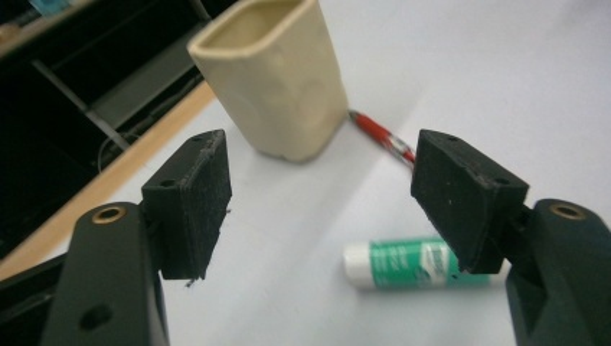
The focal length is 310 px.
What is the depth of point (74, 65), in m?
1.305
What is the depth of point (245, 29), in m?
0.257
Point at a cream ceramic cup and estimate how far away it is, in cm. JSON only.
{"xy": [261, 52], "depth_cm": 19.0}
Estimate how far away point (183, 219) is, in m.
0.076
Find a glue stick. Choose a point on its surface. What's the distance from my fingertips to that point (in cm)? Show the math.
Where the fingertips would meet: at (319, 160), depth ~ 10.8 cm
Glue stick: at (399, 263), depth ~ 16.3 cm
Forward = object depth - fingertip depth = 16.3 - 10.8 = 5.5 cm
Right of the fingertips ~ 4.4 cm
Down from the fingertips ~ 5.1 cm
Straight-line distance = sqrt(forward**2 + right**2 + down**2) = sqrt(5.5**2 + 4.4**2 + 5.1**2) = 8.7 cm
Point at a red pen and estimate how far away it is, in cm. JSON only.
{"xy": [389, 140], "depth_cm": 24.0}
